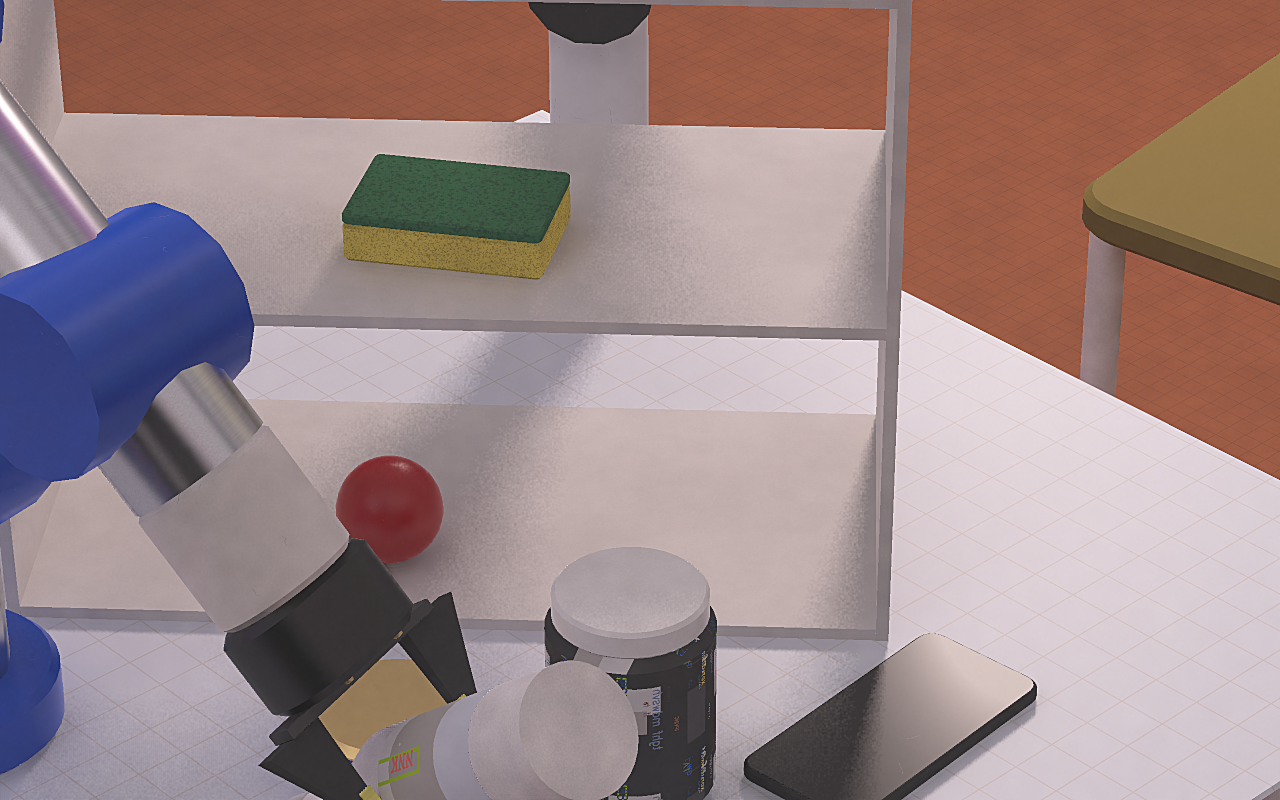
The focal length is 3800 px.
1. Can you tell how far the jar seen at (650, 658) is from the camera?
1.78m
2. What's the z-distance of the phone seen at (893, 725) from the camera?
1.88m
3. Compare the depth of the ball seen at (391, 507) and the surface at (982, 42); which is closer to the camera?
The ball seen at (391, 507)
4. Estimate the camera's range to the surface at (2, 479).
1.81m
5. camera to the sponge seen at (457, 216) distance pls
1.90m
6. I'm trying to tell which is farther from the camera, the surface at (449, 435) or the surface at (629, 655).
The surface at (449, 435)
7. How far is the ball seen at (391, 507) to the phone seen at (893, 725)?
0.29m
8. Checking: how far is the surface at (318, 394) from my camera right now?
2.17m
